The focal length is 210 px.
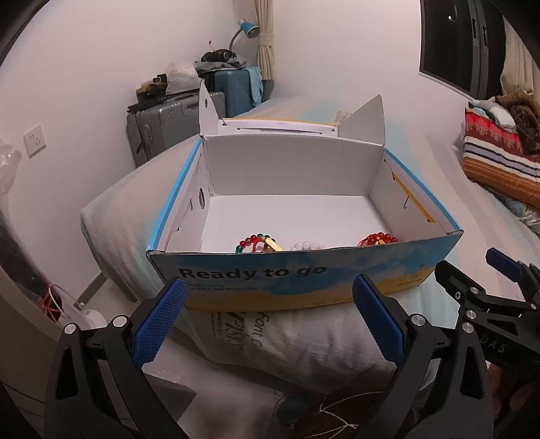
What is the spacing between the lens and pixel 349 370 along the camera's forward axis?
0.687ft

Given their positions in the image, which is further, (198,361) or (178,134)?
(178,134)

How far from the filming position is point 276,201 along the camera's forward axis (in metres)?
0.378

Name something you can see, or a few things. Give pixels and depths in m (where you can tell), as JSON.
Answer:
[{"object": "red-orange bead bracelet", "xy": [377, 239]}, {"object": "printed pillow", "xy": [270, 341], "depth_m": 0.238}, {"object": "white bead bracelet", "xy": [309, 245]}, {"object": "gold tag", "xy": [273, 244], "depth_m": 0.279}, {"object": "blue lamp", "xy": [248, 28]}]

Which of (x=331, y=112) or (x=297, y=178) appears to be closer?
(x=297, y=178)

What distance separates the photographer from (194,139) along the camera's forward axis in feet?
2.018

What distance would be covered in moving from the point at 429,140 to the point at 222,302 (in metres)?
1.336

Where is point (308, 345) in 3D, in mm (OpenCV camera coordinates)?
(49, 154, 222)

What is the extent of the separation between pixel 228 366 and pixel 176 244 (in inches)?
25.00

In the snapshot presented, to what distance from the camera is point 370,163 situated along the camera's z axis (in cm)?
35.4

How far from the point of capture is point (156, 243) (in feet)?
0.497

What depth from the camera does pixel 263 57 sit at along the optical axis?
99.5cm

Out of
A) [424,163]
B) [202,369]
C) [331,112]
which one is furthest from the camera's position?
[331,112]

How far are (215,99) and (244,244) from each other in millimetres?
852

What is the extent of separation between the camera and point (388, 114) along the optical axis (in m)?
1.034

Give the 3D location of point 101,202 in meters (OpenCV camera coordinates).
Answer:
(-0.408, -0.048, 0.385)

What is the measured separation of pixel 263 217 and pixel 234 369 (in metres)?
0.592

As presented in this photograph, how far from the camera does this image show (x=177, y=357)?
59.9cm
